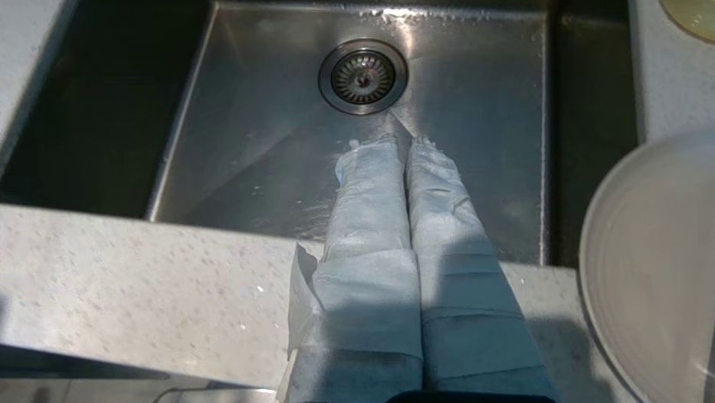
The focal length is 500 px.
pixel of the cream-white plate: (x=665, y=274)
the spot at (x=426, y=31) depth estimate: 66.9 cm
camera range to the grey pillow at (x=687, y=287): no grey pillow in this image
